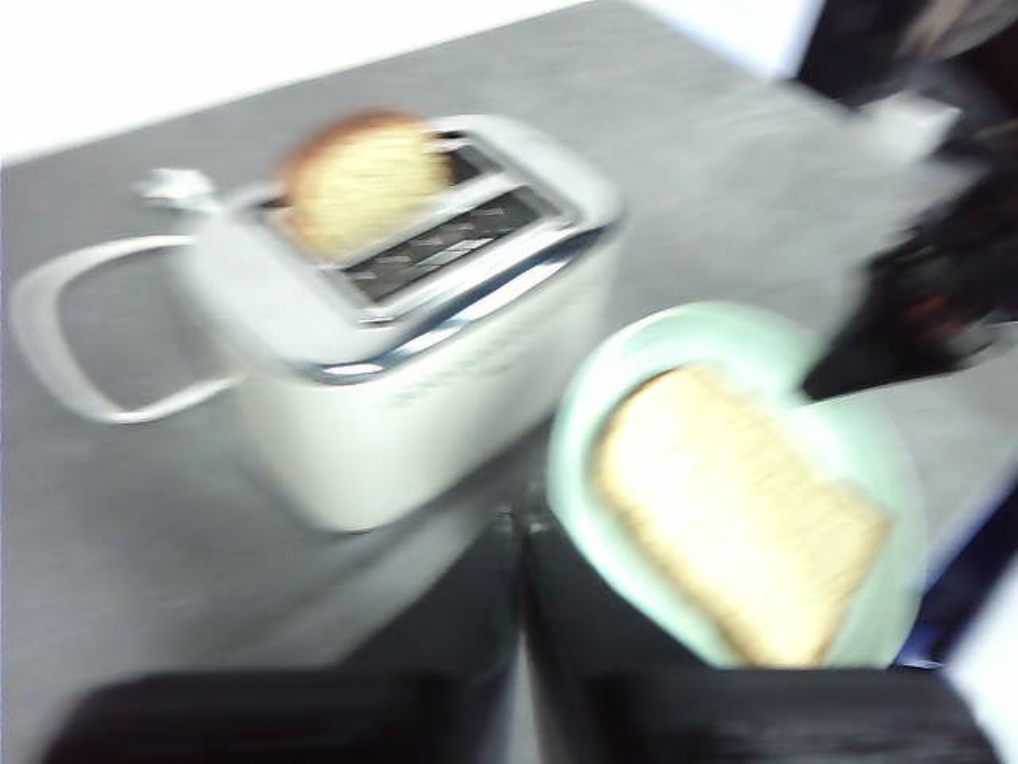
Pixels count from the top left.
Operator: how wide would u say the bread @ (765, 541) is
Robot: It measures about 9.0 cm.
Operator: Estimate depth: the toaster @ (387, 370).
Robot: Depth: 35.9 cm.
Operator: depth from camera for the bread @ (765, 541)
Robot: 31.3 cm, roughly.
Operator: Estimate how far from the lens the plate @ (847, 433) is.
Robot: That's 35.4 cm.
